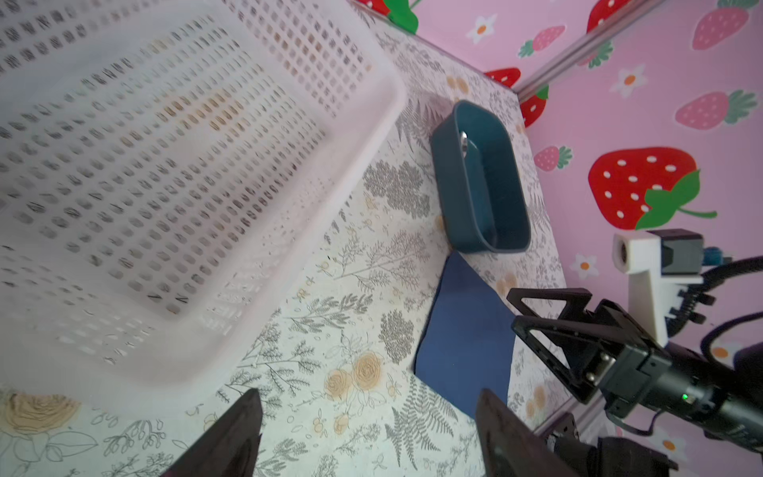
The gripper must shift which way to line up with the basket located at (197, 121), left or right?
Left, I think.
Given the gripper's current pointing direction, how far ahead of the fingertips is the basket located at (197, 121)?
Around 23 cm forward.
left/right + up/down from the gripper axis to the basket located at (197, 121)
Move 17 cm left and 8 cm up.
